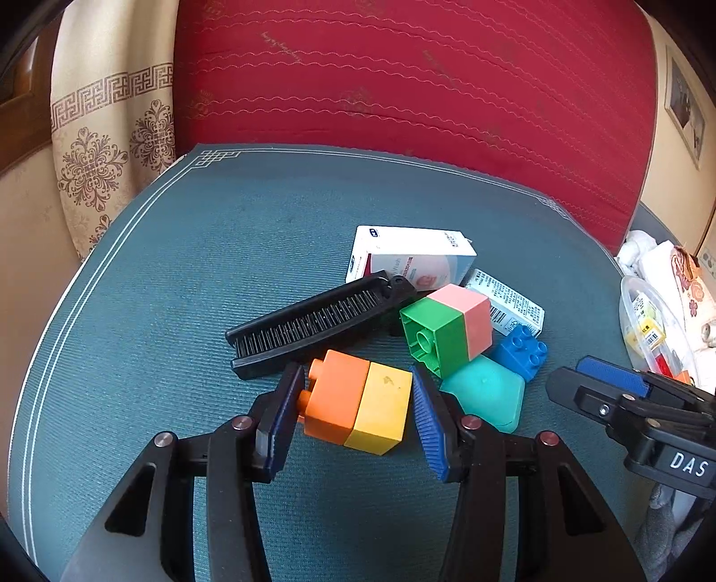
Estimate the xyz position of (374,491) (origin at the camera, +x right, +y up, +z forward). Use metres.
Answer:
(0.009, -0.085, 0.101)

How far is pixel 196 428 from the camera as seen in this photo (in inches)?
4.15

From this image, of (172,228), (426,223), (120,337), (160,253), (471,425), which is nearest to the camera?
(471,425)

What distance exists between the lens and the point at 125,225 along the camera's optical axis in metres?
0.20

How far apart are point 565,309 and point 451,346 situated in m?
0.18

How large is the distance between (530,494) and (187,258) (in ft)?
0.78

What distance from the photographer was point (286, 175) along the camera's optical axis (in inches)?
12.14

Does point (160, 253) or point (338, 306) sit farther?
point (160, 253)

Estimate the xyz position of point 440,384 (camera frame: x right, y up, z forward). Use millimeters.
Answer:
(46, -45, 135)

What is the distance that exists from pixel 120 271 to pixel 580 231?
68.7 cm

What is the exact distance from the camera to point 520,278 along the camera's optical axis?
0.23m

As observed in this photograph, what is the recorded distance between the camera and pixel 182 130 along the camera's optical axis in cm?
39.1

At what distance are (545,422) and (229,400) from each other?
0.611 ft

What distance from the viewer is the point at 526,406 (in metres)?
0.14

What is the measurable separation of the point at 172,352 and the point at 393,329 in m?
0.13

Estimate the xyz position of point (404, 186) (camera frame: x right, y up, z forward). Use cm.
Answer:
(6.7, 14.7, 33.2)

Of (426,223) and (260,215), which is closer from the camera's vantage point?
(260,215)

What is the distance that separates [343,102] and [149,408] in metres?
0.54

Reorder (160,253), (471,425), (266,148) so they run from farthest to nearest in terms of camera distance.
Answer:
1. (266,148)
2. (160,253)
3. (471,425)

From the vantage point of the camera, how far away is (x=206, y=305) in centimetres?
15.6

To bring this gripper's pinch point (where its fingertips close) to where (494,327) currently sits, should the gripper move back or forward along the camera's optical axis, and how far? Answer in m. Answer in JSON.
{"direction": "forward", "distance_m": 0.049}

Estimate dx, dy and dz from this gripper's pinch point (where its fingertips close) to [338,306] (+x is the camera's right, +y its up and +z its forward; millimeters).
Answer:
(-7, 31, 9)

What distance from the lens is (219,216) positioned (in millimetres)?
228

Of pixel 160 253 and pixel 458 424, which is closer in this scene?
pixel 458 424

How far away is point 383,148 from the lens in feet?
1.61

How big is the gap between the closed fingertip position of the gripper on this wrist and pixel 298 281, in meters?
0.08

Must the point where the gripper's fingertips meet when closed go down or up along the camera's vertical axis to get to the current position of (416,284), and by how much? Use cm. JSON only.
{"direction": "up", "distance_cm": 4.4}
